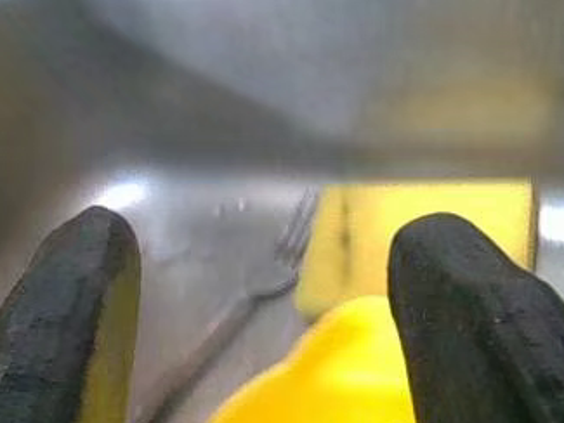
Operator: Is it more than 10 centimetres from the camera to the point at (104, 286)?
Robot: No
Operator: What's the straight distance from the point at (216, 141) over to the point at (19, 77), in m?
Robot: roughly 0.104 metres
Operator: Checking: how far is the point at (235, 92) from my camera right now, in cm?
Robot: Around 32.5 centimetres.
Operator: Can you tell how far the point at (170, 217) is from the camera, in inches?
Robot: It's about 15.0 inches away.
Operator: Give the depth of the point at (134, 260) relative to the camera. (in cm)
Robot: 9.3 centimetres from the camera.
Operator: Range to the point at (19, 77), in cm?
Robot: 33.8 centimetres or so.
